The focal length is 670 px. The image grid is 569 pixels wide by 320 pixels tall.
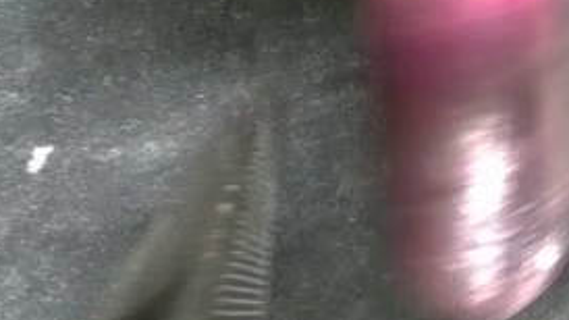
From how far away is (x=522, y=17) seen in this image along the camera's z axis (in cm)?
10.4

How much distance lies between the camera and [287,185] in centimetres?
15.8

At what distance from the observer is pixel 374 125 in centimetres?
16.2

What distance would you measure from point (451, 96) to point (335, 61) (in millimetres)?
44

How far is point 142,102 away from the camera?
0.133m

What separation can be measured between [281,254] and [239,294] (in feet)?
0.244

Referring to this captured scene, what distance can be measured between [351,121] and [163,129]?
45 millimetres

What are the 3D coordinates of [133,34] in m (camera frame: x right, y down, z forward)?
(-0.027, -0.023, 0.127)

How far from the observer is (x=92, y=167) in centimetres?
13.4

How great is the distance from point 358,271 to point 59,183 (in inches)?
3.24

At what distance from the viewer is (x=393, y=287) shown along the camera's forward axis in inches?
7.48

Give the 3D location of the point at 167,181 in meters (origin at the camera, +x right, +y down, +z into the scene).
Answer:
(-0.023, 0.004, 0.143)

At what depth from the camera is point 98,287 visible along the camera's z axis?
146mm

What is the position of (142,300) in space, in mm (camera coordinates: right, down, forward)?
(-17, 17, 86)

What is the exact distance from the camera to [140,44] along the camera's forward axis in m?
0.128

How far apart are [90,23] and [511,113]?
0.245ft

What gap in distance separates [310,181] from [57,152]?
57 millimetres

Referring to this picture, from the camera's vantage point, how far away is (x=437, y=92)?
111mm
